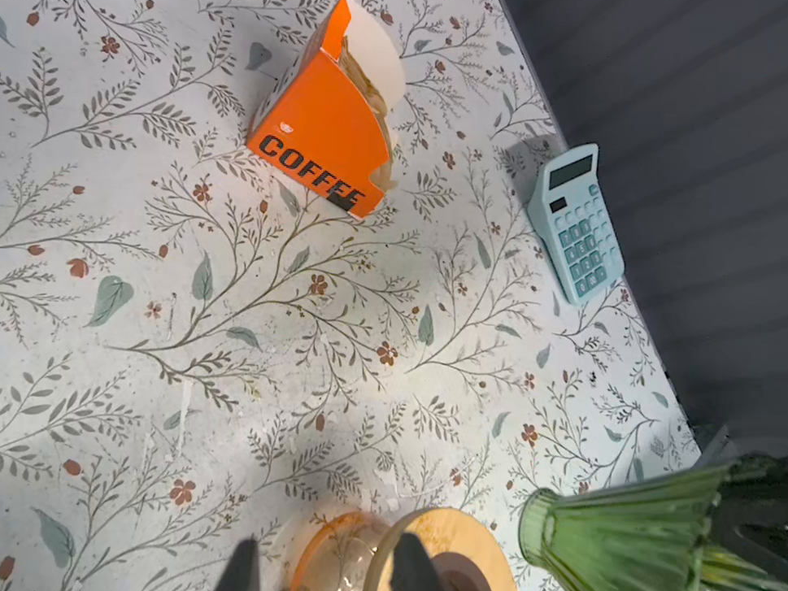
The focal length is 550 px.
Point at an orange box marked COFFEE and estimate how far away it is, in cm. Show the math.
Location: (322, 134)
Edges: (300, 183), (396, 49)
Apparent span = √((396 − 300)² + (183 − 49)²) = 165 px
Real span ≈ 11.5 cm
Distance from the camera = focal length × real span ÷ apparent span = 550 × 11.5 ÷ 165 = 38.3 cm
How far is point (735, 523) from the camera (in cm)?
20.1
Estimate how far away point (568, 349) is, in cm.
55.3
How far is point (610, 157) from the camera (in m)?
0.701
